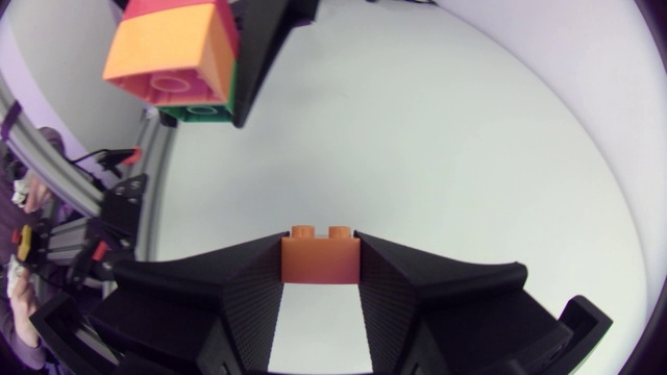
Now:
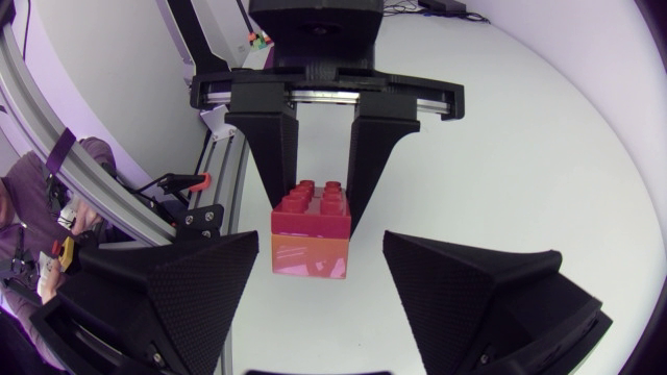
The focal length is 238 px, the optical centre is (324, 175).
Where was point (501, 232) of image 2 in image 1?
[424, 195]
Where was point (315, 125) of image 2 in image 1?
hidden
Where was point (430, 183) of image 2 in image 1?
[345, 147]
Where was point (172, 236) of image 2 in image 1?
[102, 202]
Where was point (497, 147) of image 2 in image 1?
[424, 113]
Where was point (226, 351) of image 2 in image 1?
hidden
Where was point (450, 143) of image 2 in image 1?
[372, 109]
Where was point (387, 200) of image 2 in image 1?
[298, 163]
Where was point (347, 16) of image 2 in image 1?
moved
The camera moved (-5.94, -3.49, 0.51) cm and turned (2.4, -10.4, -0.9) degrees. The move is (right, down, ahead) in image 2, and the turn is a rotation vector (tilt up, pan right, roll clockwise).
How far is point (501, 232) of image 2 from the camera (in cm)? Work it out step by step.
In image 1: (424, 195)
Lens distortion: too large to triangulate
Depth by eye ~ 22.8 cm
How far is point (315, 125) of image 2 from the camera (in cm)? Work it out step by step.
In image 1: hidden, so can't triangulate
Depth by eye ~ 43.3 cm
